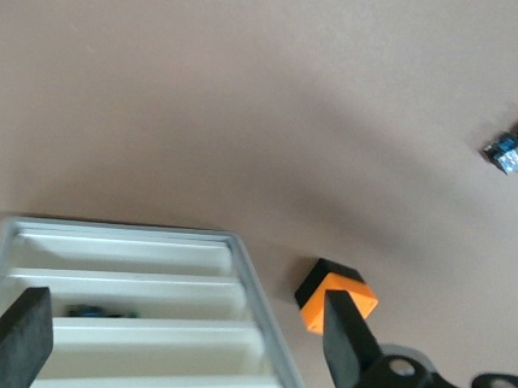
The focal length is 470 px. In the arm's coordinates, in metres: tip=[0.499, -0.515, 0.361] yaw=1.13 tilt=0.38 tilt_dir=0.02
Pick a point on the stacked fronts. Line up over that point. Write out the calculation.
Stacked fronts: pixel (129, 344)
Where the gripper would land: (143, 57)
Gap right in the picture ≈ -0.041 m
Gap up in the picture ≈ -0.234 m
Picture right, in the arm's axes = (cos(yaw), sin(yaw)) = (cos(1.13), sin(1.13)) = (0.427, 0.904)
Picture up, in the arm's axes = (-sin(yaw), cos(yaw)) = (-0.904, 0.427)
Move = gap right × picture right + gap up × picture up = -0.041 × (0.427, 0.904) + (-0.234) × (-0.904, 0.427) = (0.194, -0.137) m
New position = tip + move = (0.499, -0.515) + (0.194, -0.137) = (0.693, -0.652) m
Length of the move = √(0.194² + (-0.137)²) = 0.237 m
Lined up before the move (within 0.02 m)? 0.237 ≥ 0.02, so no
